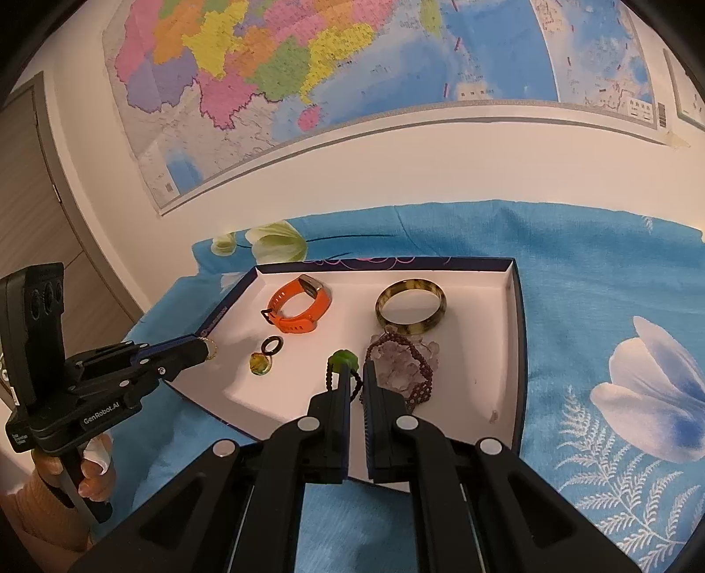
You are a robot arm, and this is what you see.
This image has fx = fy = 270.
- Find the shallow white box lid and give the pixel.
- (485, 309)
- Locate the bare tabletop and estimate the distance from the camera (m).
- I can't find the bare tabletop in this picture.
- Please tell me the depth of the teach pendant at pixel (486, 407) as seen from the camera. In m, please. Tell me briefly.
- No teach pendant in view, so I can't say.
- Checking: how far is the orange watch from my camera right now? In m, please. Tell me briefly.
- About 0.286 m.
